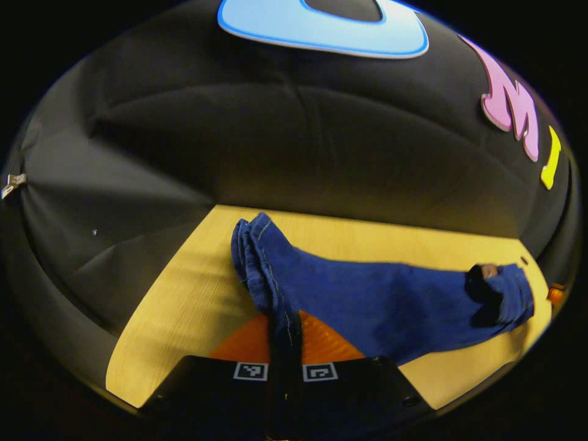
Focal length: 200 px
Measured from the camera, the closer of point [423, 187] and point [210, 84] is point [210, 84].
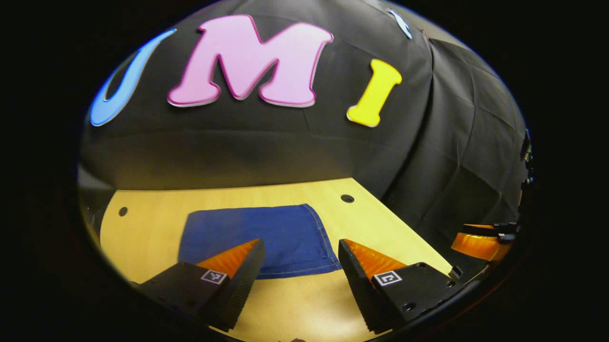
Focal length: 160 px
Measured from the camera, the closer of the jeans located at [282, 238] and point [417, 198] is the jeans located at [282, 238].
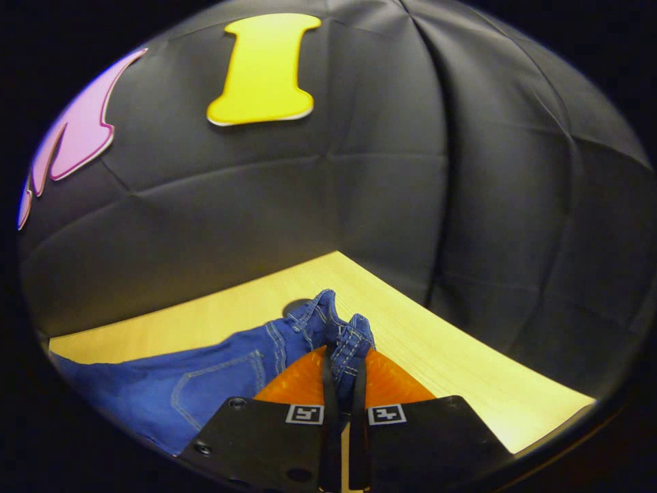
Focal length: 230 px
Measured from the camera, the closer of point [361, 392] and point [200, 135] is point [361, 392].
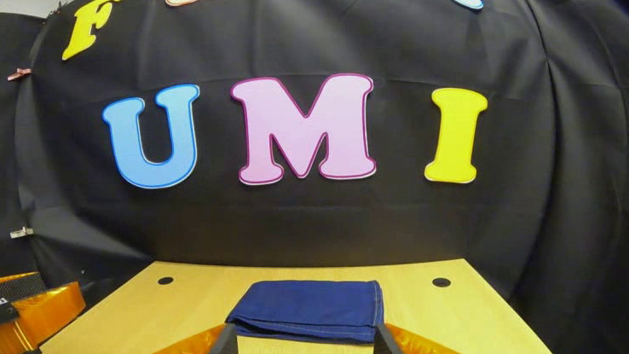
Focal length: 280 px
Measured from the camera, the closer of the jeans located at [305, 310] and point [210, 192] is the jeans located at [305, 310].
